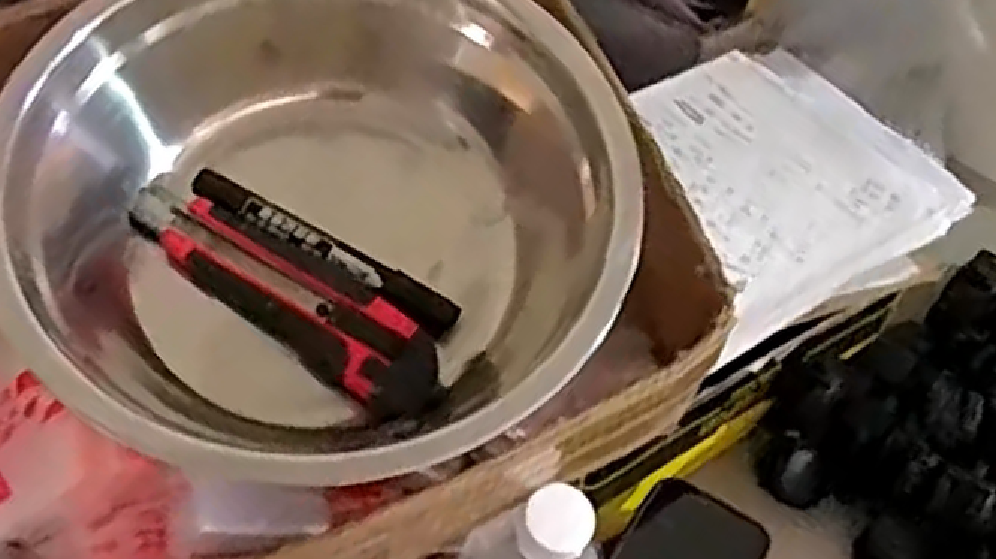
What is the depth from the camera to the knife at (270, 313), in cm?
44.8
